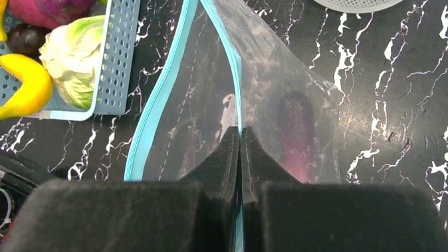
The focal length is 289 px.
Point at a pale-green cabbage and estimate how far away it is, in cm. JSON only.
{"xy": [74, 63], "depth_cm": 38.0}
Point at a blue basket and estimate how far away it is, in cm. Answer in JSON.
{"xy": [117, 32], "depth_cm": 40.7}
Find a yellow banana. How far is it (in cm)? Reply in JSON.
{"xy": [25, 89], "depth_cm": 36.2}
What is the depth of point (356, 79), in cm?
38.5
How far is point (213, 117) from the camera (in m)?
0.417
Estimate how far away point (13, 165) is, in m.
0.472
